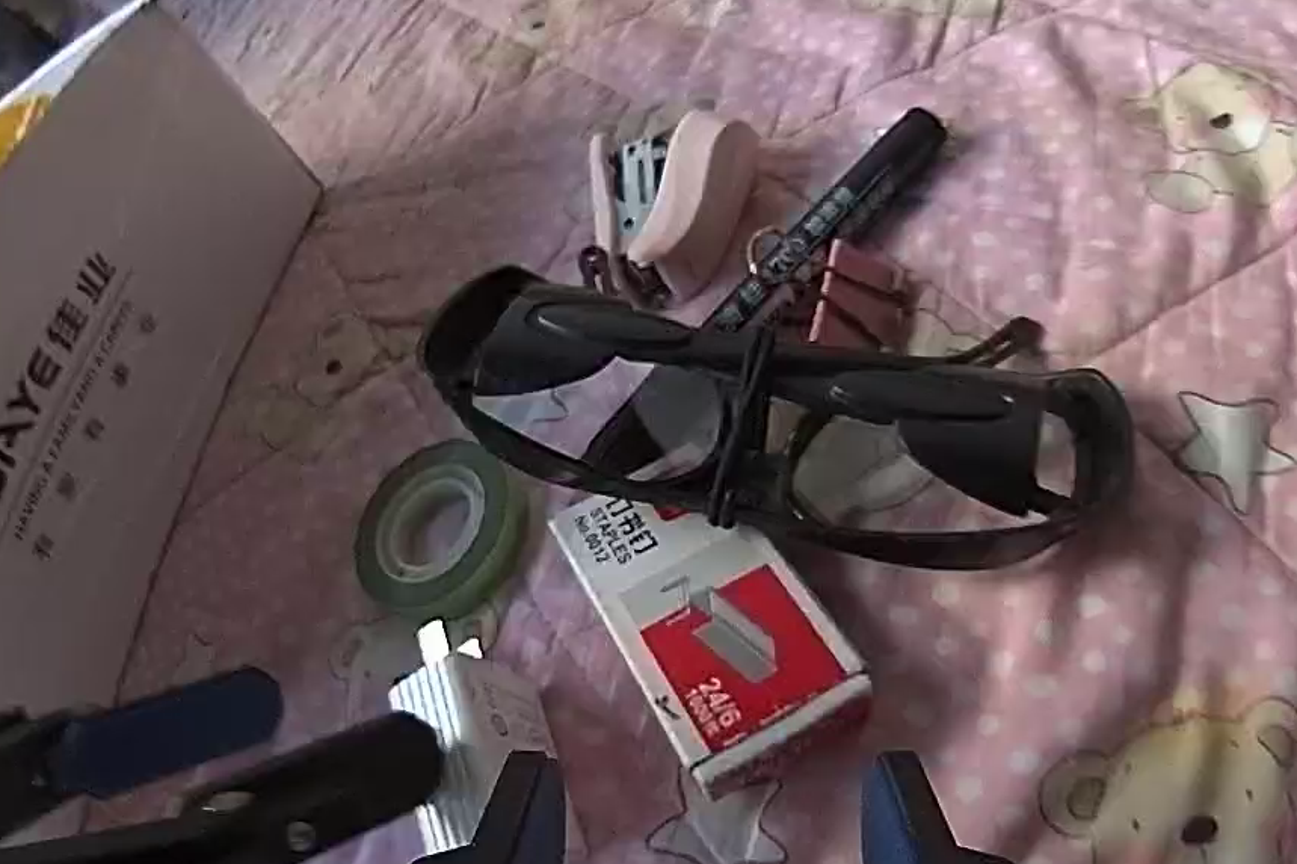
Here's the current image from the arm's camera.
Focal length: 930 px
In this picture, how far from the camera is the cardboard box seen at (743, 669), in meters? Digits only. 0.169
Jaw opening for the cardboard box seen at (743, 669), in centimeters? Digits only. 3.6
